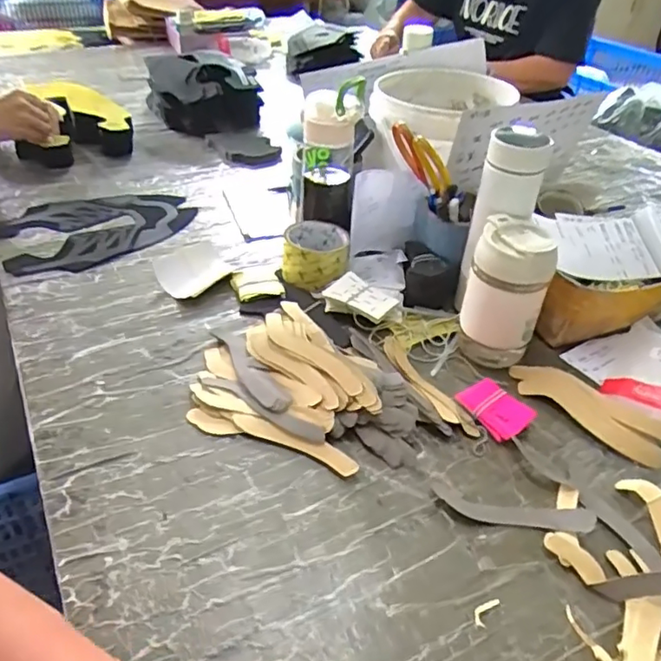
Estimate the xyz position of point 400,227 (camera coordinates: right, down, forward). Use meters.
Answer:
(0.097, -0.142, 0.803)

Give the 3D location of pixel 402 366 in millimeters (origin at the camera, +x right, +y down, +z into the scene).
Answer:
(80, 40, 650)

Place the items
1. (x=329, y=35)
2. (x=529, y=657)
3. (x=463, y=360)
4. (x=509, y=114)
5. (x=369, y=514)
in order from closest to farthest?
1. (x=529, y=657)
2. (x=369, y=514)
3. (x=463, y=360)
4. (x=509, y=114)
5. (x=329, y=35)

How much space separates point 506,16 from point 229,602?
1416mm

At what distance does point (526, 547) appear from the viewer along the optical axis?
0.484 metres

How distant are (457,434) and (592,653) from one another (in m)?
0.215

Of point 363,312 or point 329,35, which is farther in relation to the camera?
point 329,35

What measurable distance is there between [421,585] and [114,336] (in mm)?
442

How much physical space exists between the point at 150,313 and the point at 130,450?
0.216 metres

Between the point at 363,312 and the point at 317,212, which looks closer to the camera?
the point at 363,312

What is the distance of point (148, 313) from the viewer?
71.5cm

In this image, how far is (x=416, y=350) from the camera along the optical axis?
0.678 m

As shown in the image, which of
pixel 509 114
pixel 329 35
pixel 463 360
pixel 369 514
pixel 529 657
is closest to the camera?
pixel 529 657

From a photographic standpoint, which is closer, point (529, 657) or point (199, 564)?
point (529, 657)

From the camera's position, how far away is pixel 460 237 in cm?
72.3

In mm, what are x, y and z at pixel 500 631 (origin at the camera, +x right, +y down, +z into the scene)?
(126, 224, 431)

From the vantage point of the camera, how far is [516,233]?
0.603 meters

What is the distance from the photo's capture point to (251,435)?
1.859 ft

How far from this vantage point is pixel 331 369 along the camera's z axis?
0.600 metres

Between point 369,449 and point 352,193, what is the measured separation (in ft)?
1.118

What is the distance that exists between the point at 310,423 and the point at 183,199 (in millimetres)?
566

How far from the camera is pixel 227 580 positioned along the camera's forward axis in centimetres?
45.2

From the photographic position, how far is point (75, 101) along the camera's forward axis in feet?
4.057
